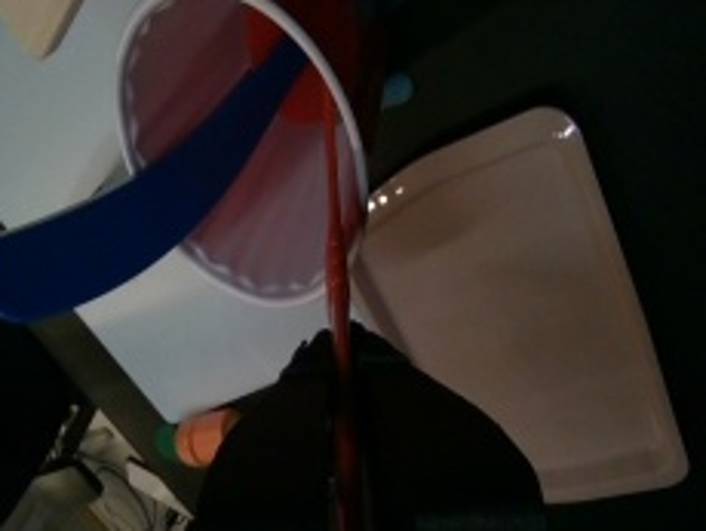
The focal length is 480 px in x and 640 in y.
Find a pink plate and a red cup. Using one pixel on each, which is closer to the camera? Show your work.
Pink plate: pixel (532, 290), depth: about 28.2 cm
Red cup: pixel (185, 72), depth: about 20.0 cm
Comparison: 20.0 < 28.2
Closer: red cup
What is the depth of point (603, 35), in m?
0.208
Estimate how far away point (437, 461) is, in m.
0.077
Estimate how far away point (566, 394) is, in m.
0.310
